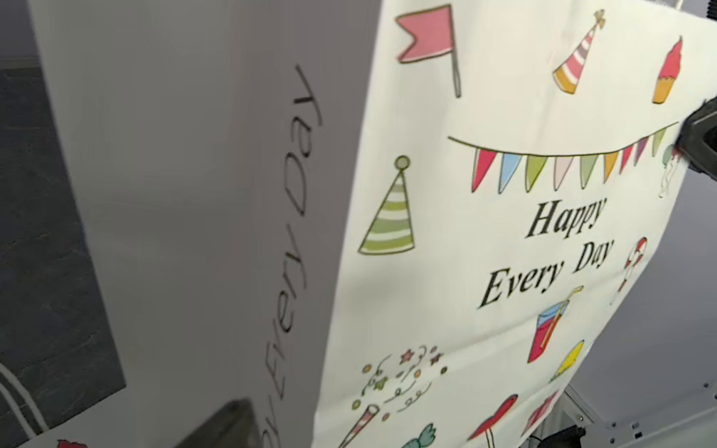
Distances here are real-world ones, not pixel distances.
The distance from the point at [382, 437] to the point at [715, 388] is 17.6 in.
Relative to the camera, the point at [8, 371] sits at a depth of 18.0 in.
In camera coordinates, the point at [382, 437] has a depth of 6.5 in.
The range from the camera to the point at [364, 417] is 6.0 in.
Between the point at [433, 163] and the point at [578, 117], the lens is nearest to the point at [433, 163].
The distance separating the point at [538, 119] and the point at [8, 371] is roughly 18.4 in.
